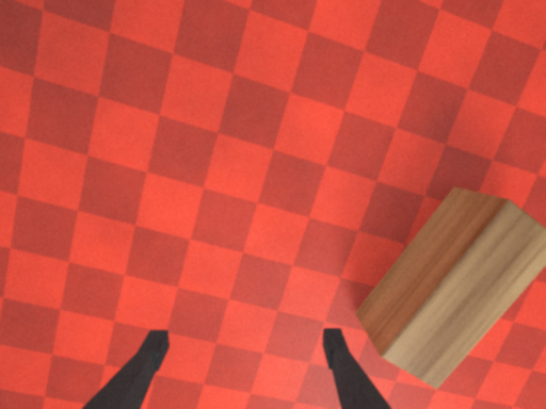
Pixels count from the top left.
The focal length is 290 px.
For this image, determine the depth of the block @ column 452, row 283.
Estimated at 13 cm.
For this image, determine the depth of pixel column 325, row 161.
Estimated at 16 cm.
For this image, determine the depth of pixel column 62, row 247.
Estimated at 16 cm.
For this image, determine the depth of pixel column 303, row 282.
Estimated at 17 cm.
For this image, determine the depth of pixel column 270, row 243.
Estimated at 16 cm.
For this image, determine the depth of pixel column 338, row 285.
Estimated at 17 cm.
